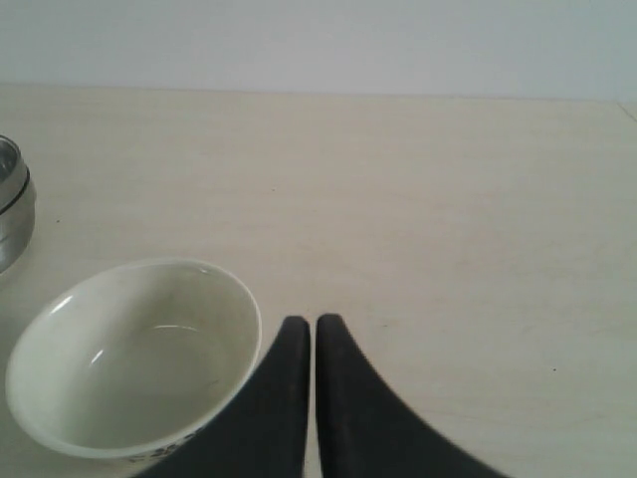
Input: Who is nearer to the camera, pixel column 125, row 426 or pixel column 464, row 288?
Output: pixel column 125, row 426
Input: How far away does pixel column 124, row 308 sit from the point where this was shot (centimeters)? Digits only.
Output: 31
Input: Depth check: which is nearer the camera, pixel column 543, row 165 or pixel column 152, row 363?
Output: pixel column 152, row 363
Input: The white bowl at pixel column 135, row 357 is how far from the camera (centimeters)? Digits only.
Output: 31
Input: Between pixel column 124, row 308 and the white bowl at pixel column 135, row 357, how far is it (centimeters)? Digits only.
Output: 3
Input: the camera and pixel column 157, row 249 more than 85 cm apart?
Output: nope
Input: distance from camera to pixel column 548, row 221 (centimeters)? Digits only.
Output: 43
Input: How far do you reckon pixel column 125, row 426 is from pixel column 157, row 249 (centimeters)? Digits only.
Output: 16
